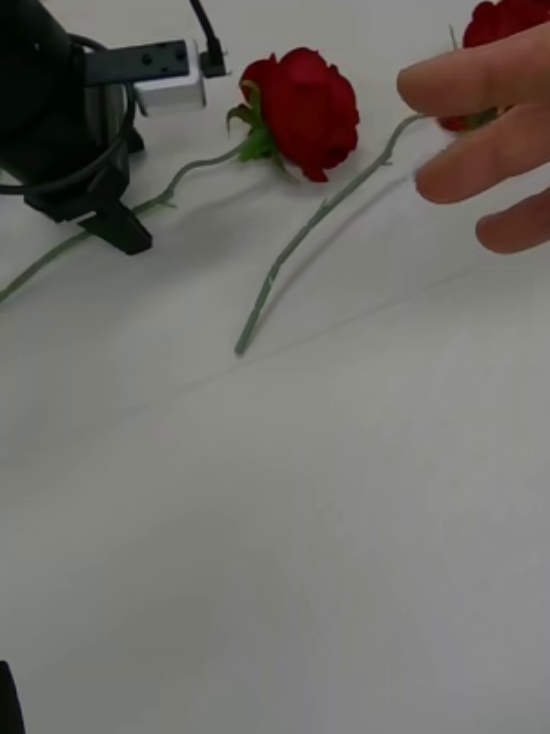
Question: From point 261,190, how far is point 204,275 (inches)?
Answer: Straight line: 3.0 inches.

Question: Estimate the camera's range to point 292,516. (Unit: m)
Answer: Approximately 0.420 metres.

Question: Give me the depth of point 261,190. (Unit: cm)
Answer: The depth is 51.2 centimetres.

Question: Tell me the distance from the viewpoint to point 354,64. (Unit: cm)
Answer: The depth is 53.7 centimetres.

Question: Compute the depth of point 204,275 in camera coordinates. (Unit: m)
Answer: It's about 0.496 metres away.

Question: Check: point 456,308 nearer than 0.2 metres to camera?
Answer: Nope

